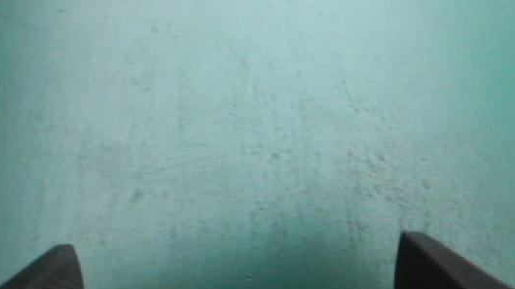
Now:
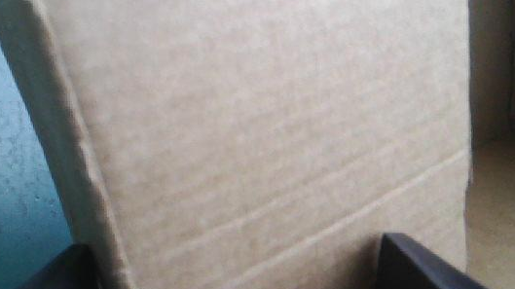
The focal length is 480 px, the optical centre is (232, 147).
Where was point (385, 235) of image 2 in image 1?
on the gripper
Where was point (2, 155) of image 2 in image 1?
[283, 165]
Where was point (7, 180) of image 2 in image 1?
[288, 188]
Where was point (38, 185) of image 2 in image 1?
[311, 195]
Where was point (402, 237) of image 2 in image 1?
on the gripper
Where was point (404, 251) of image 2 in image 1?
on the gripper
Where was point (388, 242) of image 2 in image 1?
on the gripper
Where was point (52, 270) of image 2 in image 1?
on the gripper
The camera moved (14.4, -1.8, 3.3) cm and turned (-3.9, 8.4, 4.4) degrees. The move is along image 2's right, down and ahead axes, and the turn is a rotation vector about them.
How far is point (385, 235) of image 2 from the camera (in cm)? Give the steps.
In image 1: it moves with the camera, so can't triangulate
Depth ≈ 11.4 cm
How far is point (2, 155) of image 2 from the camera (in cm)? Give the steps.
In image 1: (283, 165)
Lens distortion: small
Corrected for the turn = (283, 165) rotated by (3.9, -8.4, -4.4) degrees = (212, 131)
Shift in x = 212 − 2 = 210 px
Pixels from centre = 212 − 232 = -20 px
Depth = (focal length × move right − pixels from centre × move ahead) ÷ shift = (480 × 14.4 − (-20) × 3.3) ÷ 210 = (6912 − (-66)) ÷ 210 = 6978 ÷ 210 = 33.2 cm
